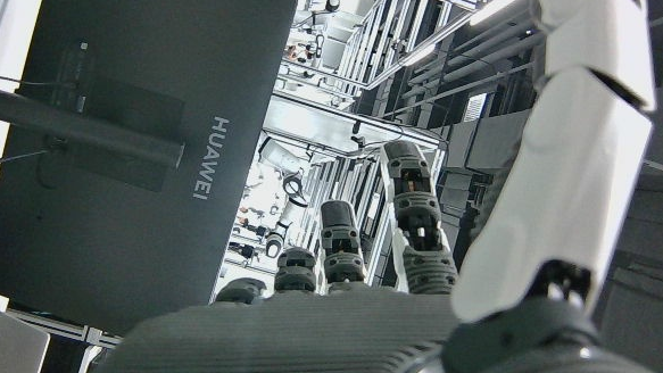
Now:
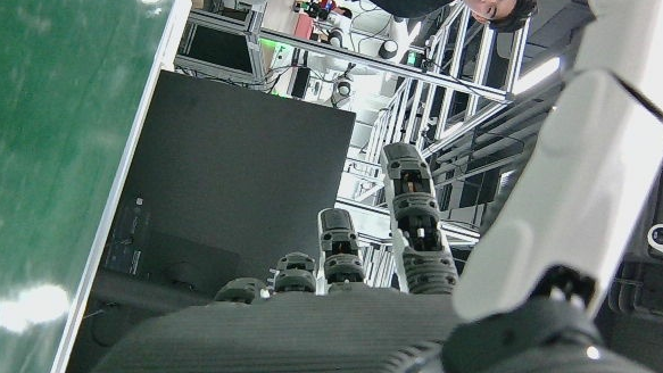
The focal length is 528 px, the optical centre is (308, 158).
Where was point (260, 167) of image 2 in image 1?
[208, 15]
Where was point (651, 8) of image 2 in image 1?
moved
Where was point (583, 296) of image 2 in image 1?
on the gripper
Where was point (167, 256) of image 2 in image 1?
[112, 102]
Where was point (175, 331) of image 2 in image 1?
on the gripper
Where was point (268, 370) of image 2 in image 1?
on the gripper
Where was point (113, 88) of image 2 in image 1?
out of view
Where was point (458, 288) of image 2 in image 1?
on the gripper
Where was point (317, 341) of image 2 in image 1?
on the gripper
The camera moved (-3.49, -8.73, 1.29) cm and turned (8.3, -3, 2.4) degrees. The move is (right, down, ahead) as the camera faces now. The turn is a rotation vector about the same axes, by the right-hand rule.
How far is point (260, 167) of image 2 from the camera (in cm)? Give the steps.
In image 1: (208, 15)
Lens distortion: small
With the camera's turn undone = (208, 15) rotated by (-8.3, 3, -2.4) degrees = (235, 99)
Shift in y = 99 - 167 = -68 px
Pixels from centre = 99 - 158 = -59 px
Depth = (focal length * move down - pixels from centre * move ahead) / shift = (528 * (-8.73) - (-59) * 1.29) / (-68) = (-4609.44 - (-76.11)) / (-68) = -4533.33 / (-68) = 66.7 cm
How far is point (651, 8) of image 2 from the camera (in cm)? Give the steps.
In image 1: it moved, so can't triangulate
Estimated depth ~ 7.6 cm
